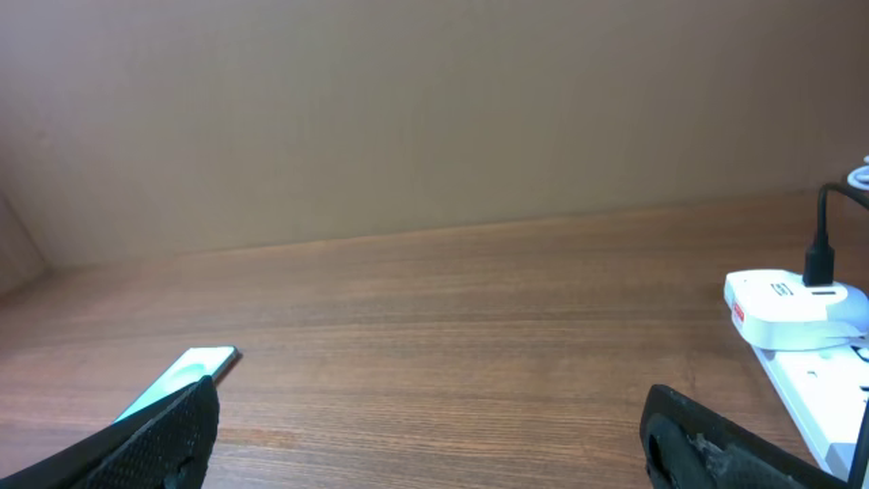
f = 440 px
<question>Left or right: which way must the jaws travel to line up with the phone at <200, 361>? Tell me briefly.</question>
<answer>Left, no doubt.</answer>
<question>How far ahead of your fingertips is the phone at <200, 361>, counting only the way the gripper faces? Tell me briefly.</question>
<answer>Approx. 29.3 cm.</answer>
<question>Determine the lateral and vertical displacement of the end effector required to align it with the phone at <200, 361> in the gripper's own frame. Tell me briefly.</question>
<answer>Go 24.3 cm to the left and 23.3 cm down.</answer>
